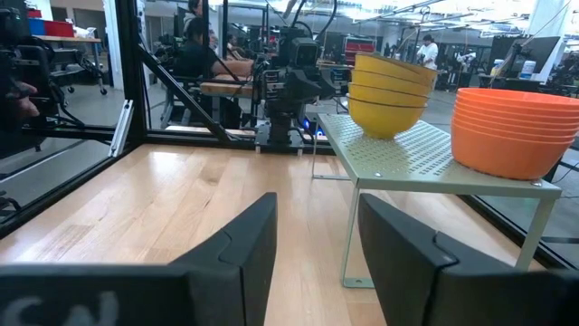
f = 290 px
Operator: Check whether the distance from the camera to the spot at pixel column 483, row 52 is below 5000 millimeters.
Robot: Yes
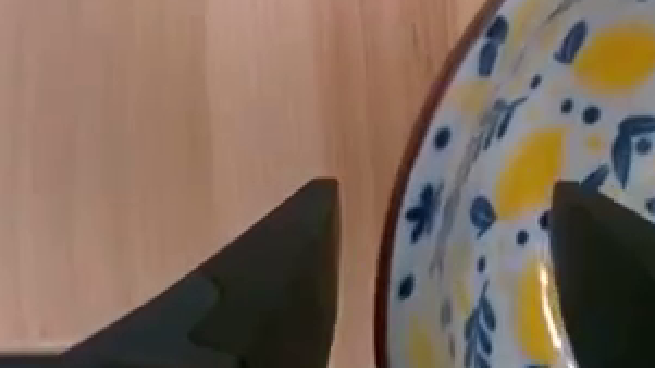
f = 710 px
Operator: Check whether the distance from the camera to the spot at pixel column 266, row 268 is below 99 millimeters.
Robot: Yes
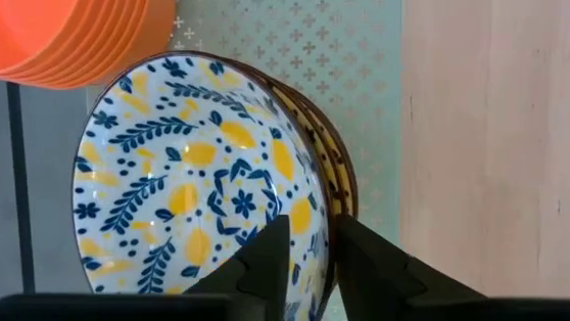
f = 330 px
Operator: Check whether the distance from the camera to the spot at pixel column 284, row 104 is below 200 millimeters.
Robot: Yes
